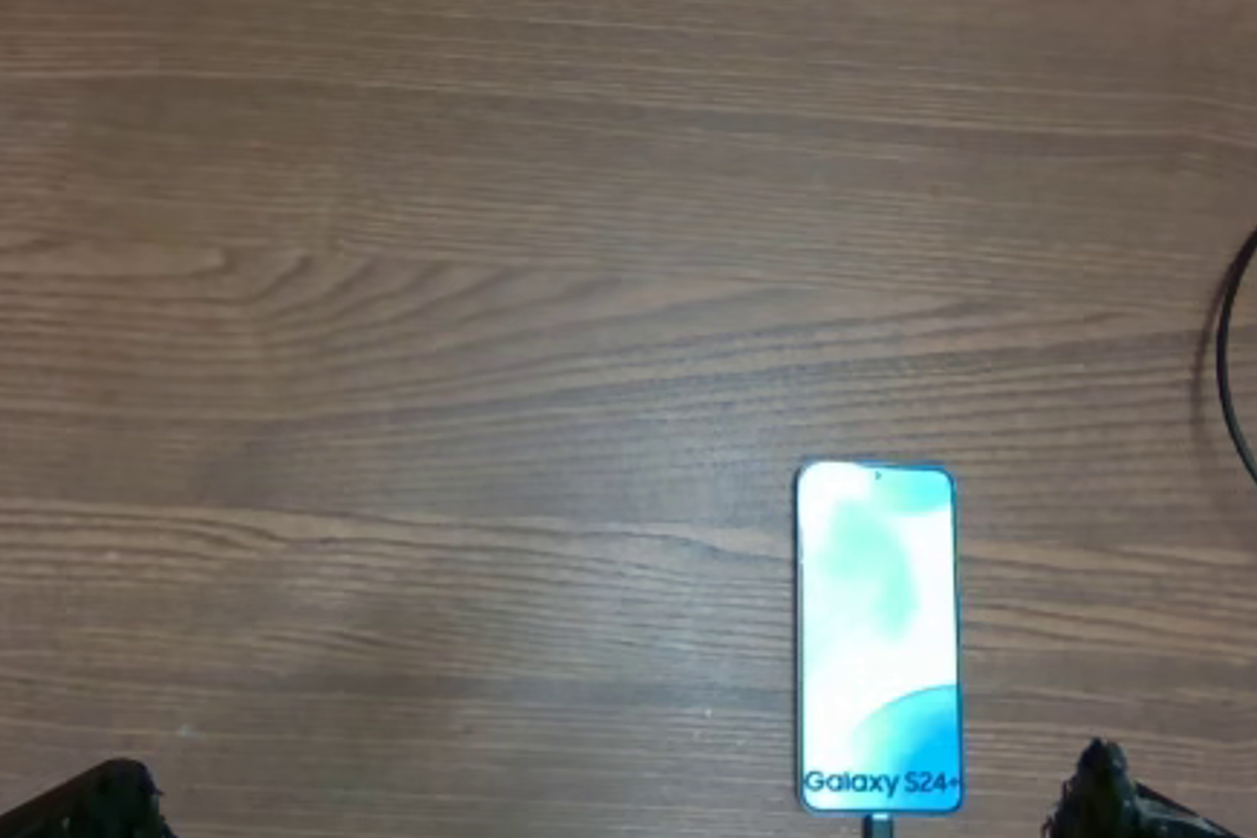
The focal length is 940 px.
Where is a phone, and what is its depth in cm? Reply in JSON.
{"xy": [874, 510], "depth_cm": 44.1}
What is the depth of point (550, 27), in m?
0.48
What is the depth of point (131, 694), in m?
0.41
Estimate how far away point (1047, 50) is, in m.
0.50
